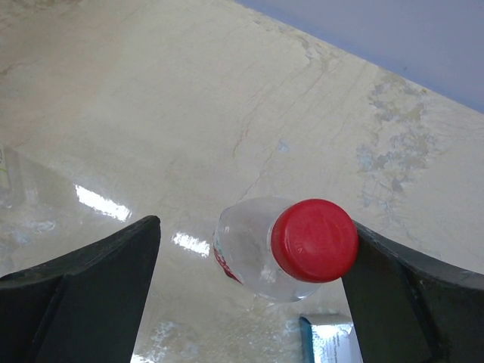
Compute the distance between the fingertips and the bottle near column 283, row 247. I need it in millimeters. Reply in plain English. roughly 48 millimeters
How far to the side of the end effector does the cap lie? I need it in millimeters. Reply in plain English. 24 millimeters to the right, approximately.
